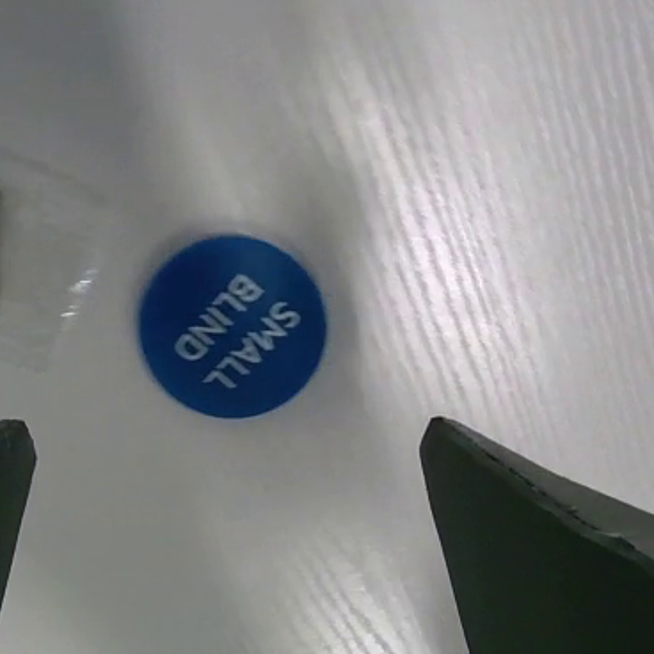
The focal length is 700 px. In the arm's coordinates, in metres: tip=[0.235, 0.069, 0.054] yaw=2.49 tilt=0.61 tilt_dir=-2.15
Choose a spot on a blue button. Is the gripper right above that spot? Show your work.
Blue button: pixel (231, 313)
Spot straight below the gripper: (232, 384)
Gap right in the picture: about 0.000 m
Gap up in the picture: about 0.019 m
Picture right, in the arm's axes = (cos(yaw), sin(yaw)) = (cos(2.49), sin(2.49)) = (-0.795, 0.606)
Picture up, in the arm's axes = (-sin(yaw), cos(yaw)) = (-0.606, -0.795)
Move = gap right * picture right + gap up * picture up = 0.000 * (-0.795, 0.606) + 0.019 * (-0.606, -0.795) = (-0.012, -0.015) m
Goal = tip + move = (0.235, 0.069) + (-0.012, -0.015) = (0.223, 0.054) m
Length of the move = sqrt((-0.012)^2 + (-0.015)^2) = 0.019 m
Lined up (within 0.02 m)? 0.019 < 0.02, so yes
